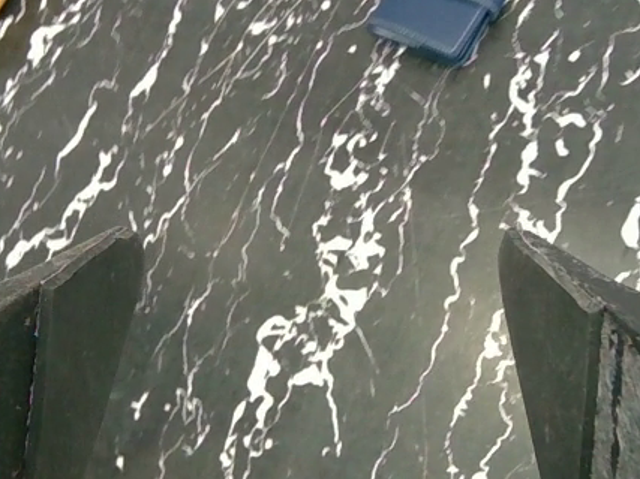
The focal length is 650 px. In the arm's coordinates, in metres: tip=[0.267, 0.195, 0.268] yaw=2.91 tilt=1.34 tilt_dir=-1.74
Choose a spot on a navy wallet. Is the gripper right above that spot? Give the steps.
Navy wallet: pixel (444, 0)
Spot straight below the gripper: (456, 384)
Error right in the picture ~ 0.017 m
Error up in the picture ~ 0.251 m
Picture right, in the arm's axes = (cos(yaw), sin(yaw)) = (cos(2.91), sin(2.91)) = (-0.973, 0.230)
Picture up, in the arm's axes = (-sin(yaw), cos(yaw)) = (-0.230, -0.973)
Move = error right * picture right + error up * picture up = 0.017 * (-0.973, 0.230) + 0.251 * (-0.230, -0.973) = (-0.074, -0.240) m
New position = tip + move = (0.267, 0.195) + (-0.074, -0.240) = (0.193, -0.045) m
Distance to move = sqrt((-0.074)**2 + (-0.240)**2) = 0.251 m
Lined up (within 0.02 m)? 0.251 >= 0.02, so no
